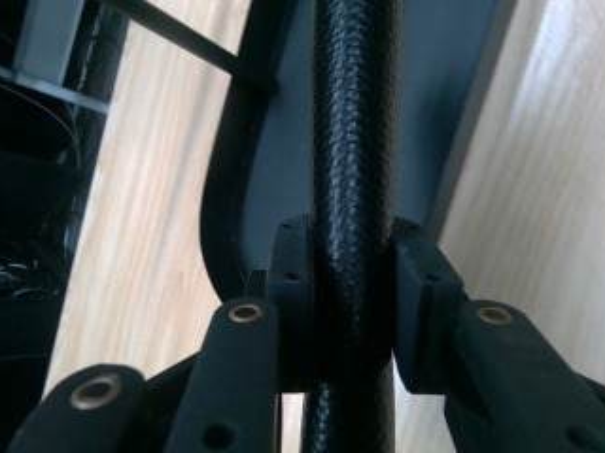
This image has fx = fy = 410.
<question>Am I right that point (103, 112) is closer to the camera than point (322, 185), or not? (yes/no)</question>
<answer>no</answer>
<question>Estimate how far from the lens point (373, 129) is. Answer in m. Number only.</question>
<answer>0.092</answer>
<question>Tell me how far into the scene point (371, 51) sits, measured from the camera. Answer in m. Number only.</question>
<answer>0.092</answer>
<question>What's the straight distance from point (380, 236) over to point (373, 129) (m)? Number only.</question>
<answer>0.024</answer>
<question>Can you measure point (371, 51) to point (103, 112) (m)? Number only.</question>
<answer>1.647</answer>
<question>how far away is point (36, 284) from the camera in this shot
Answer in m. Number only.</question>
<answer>1.489</answer>
